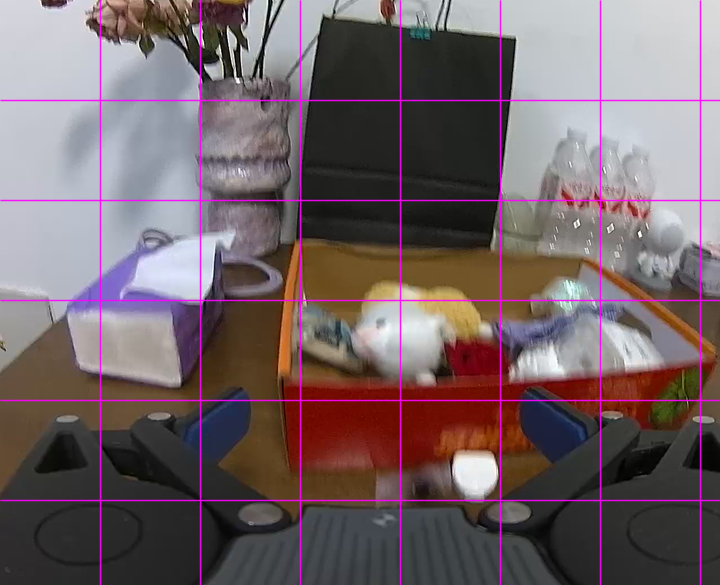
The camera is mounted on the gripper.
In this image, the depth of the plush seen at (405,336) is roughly eleven inches.
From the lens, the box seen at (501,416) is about nine inches away.
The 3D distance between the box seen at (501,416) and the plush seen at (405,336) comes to three inches.
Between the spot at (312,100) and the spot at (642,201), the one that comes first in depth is the spot at (312,100).
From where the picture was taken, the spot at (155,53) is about twenty-two inches away.
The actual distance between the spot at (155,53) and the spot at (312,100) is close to thirteen inches.
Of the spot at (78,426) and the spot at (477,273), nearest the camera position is the spot at (78,426).
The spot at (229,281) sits nineteen inches from the camera.
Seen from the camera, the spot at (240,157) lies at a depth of nineteen inches.
